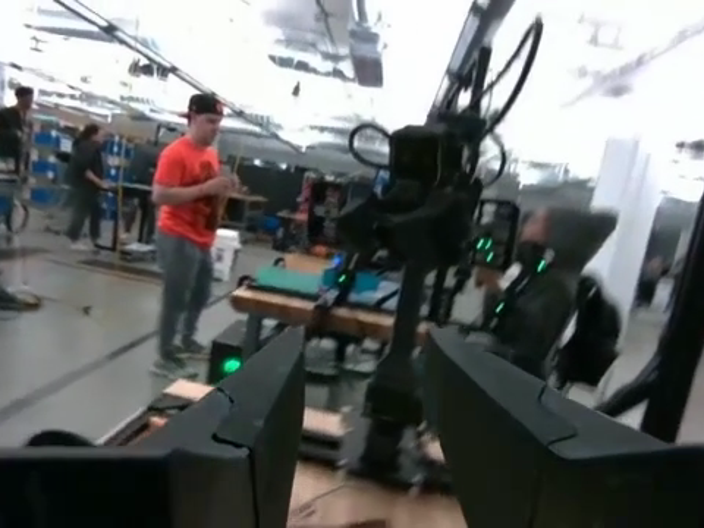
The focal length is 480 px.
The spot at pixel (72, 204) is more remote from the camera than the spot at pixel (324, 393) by 252cm.
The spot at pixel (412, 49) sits 474cm from the camera.
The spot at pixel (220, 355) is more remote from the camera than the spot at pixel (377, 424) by 159cm.
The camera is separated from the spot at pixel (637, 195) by 488cm.
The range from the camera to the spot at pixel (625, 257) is 495cm.
